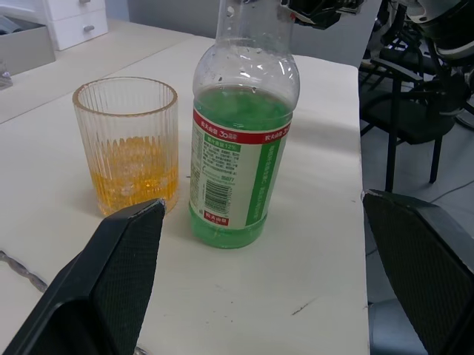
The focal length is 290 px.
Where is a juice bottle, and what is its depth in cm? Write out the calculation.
Pixel: (246, 86)
Edge pixels: (193, 122), (289, 125)
Size in pixels = √((289 - 193)² + (125 - 122)²) = 96 px
Actual size ≈ 5.5 cm
Distance from the camera = focal length × actual size / size in pixels = 290 × 5.5 / 96 = 16.6 cm
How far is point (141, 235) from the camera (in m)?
0.079
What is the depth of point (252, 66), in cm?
15.3
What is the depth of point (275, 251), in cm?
22.4
